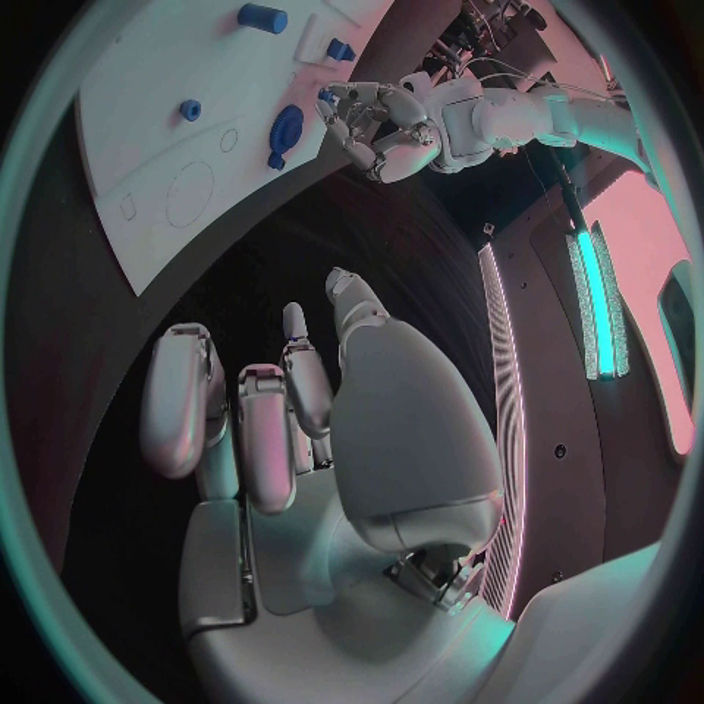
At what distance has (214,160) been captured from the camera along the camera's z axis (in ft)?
0.47

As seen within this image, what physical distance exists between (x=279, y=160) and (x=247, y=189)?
5.9cm

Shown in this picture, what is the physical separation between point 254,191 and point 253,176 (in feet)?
0.15

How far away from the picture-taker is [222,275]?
0.931 ft

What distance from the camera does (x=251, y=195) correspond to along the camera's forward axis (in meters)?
0.26

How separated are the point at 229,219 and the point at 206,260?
0.206 feet

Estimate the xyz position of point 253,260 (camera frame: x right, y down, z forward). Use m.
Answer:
(-0.172, -0.134, 0.325)

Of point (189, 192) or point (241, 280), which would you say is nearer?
point (189, 192)

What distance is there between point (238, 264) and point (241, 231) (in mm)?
51

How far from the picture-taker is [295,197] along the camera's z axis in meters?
0.41

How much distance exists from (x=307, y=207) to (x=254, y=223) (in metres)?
0.15

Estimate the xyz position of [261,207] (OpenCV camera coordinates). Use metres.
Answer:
(-0.163, -0.222, 0.322)

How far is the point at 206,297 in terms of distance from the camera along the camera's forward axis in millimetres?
262

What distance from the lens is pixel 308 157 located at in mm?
327

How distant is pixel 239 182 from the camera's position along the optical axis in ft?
0.68

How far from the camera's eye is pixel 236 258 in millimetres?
305

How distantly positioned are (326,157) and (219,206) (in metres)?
0.35

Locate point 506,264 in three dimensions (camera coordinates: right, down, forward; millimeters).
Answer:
(2064, -892, 1950)

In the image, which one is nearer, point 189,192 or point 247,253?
point 189,192

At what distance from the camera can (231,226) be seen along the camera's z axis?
0.860 feet
